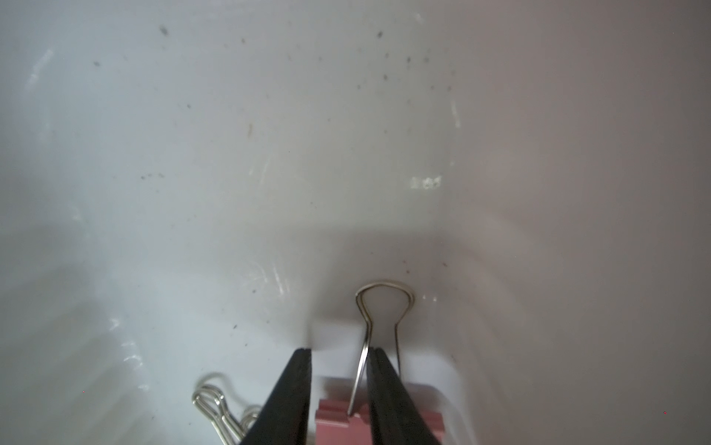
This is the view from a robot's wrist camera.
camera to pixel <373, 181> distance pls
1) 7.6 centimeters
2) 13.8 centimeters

1

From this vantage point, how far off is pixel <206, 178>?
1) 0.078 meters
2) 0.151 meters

1

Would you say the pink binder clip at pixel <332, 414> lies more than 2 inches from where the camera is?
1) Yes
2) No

1

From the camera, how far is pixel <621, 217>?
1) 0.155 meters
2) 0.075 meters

2

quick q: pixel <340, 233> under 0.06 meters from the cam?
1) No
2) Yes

1

